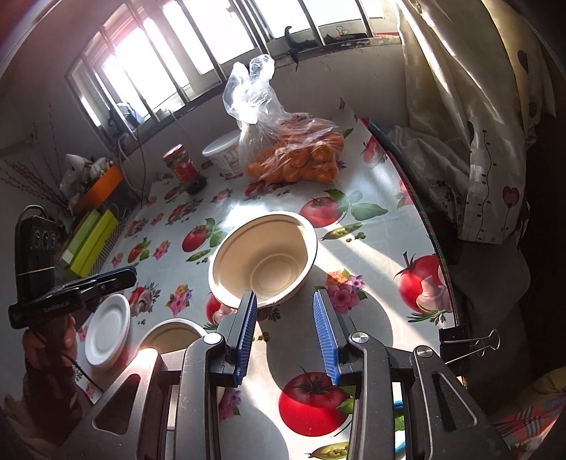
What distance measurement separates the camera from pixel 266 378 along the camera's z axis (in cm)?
19.3

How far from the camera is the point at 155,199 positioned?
68.8 centimetres

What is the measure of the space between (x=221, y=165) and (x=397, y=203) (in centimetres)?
40.2

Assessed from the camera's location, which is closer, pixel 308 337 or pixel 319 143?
pixel 308 337

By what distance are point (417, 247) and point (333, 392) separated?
179 millimetres

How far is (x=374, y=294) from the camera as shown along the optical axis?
21.0 cm

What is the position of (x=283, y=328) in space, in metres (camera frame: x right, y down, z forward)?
(0.001, 0.096, 0.225)

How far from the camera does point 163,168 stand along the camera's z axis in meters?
0.70

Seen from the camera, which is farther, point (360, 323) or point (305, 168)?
point (305, 168)

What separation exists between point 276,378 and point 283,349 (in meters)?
0.03

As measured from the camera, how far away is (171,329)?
0.730 ft

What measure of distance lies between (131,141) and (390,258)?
888mm

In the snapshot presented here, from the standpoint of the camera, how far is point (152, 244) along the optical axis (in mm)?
476

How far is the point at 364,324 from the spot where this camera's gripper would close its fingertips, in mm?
113

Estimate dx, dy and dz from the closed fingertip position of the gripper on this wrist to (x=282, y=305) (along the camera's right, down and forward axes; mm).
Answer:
(-2, 38, 116)

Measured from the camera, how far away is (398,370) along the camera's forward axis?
6.1 centimetres

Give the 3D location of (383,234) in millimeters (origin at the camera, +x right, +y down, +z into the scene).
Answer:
(125, -8, 251)

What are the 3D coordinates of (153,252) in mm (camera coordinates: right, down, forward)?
(-304, 28, 449)

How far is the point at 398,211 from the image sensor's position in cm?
25.8

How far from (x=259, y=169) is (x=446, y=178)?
1.346ft

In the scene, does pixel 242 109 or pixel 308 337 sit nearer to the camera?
pixel 308 337

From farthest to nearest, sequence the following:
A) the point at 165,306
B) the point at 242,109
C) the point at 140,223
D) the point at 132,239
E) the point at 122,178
the point at 122,178 > the point at 140,223 > the point at 132,239 > the point at 165,306 > the point at 242,109

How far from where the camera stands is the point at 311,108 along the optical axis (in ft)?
1.66

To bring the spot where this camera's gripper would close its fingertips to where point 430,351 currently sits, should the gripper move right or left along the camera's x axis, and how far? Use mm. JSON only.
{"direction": "right", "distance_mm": 57}

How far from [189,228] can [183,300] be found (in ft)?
0.61

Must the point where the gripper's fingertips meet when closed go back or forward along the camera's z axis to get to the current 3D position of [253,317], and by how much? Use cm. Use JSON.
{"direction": "back", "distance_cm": 2.5}

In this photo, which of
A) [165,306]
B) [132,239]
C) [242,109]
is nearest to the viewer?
[242,109]
